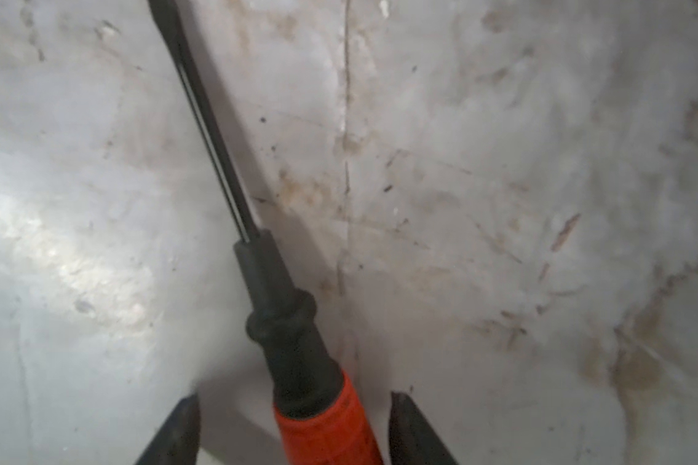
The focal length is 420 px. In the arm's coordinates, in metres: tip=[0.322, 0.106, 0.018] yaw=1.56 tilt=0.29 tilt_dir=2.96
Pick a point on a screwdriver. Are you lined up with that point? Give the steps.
Screwdriver: pixel (331, 448)
Spot straight below the gripper: (293, 418)
Gap right in the image ≈ 0.007 m
Gap up in the image ≈ 0.004 m
Image right, in the arm's axes = (cos(yaw), sin(yaw)) = (cos(1.56), sin(1.56)) = (0.011, 1.000)
Image up, in the arm's axes = (-sin(yaw), cos(yaw)) = (-1.000, 0.011)
Move = gap right × image right + gap up × image up = 0.007 × (0.011, 1.000) + 0.004 × (-1.000, 0.011) = (-0.004, 0.007) m
Goal = tip + move = (0.322, 0.106) + (-0.004, 0.007) = (0.318, 0.113) m
Distance to move = √((-0.004)² + 0.007²) = 0.008 m
Lined up (within 0.02 m)? 0.008 < 0.02, so yes
